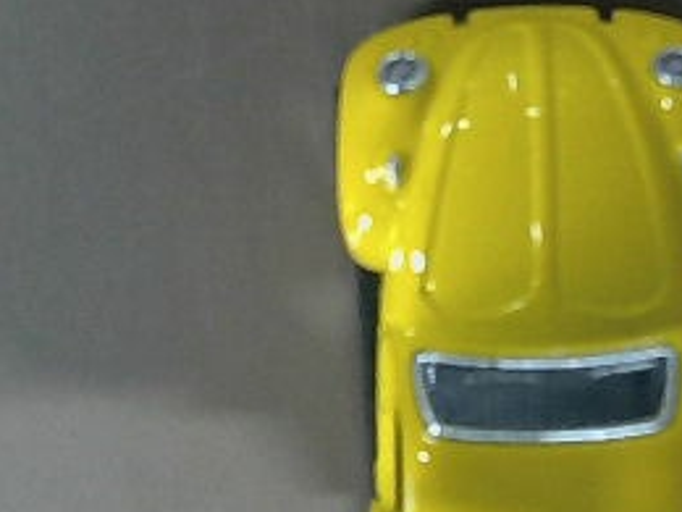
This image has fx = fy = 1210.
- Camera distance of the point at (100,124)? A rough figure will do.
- 16 centimeters
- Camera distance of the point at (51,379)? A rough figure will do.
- 18 centimeters
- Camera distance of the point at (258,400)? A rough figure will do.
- 18 centimeters
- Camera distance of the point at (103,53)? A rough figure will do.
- 16 centimeters
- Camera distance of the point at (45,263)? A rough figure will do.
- 17 centimeters
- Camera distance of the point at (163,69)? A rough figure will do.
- 16 centimeters
